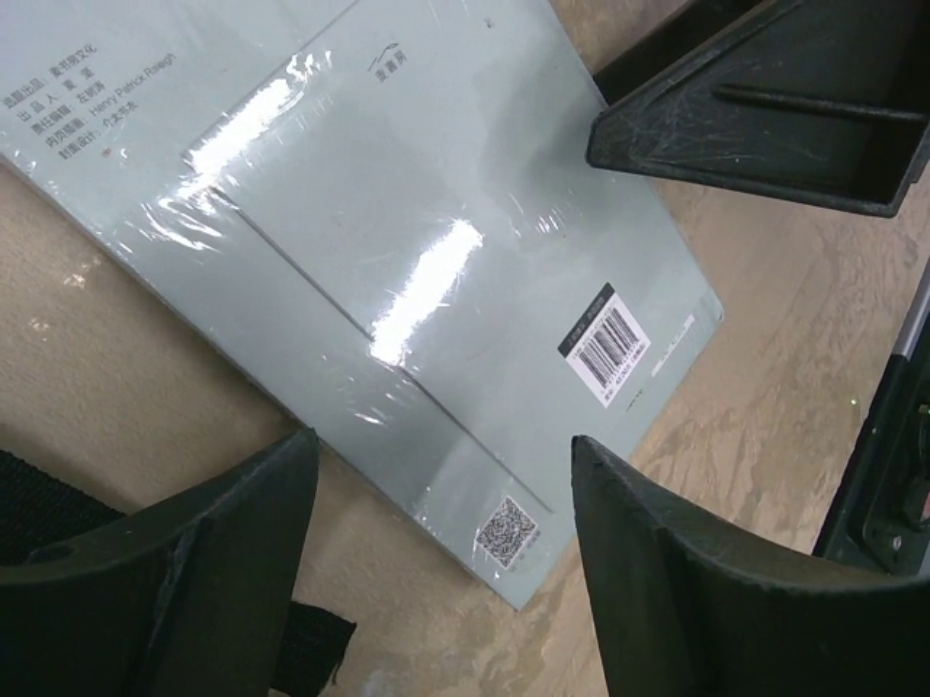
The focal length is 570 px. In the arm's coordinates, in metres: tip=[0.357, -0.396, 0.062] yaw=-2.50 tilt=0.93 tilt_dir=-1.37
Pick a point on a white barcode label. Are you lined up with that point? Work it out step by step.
White barcode label: pixel (608, 341)
Going straight down, the gripper lands at: (405, 432)
Gap right in the picture ≈ 0.078 m
Gap up in the picture ≈ 0.027 m
Picture right, in the arm's axes = (cos(yaw), sin(yaw)) = (cos(-2.50), sin(-2.50)) = (-0.801, -0.598)
Picture up, in the arm's axes = (-sin(yaw), cos(yaw)) = (0.598, -0.801)
Move = gap right × picture right + gap up × picture up = 0.078 × (-0.801, -0.598) + 0.027 × (0.598, -0.801) = (-0.046, -0.068) m
New position = tip + move = (0.357, -0.396) + (-0.046, -0.068) = (0.311, -0.464) m
Distance to move = √((-0.046)² + (-0.068)²) = 0.082 m
Lined up (within 0.02 m)? 0.082 ≥ 0.02, so no
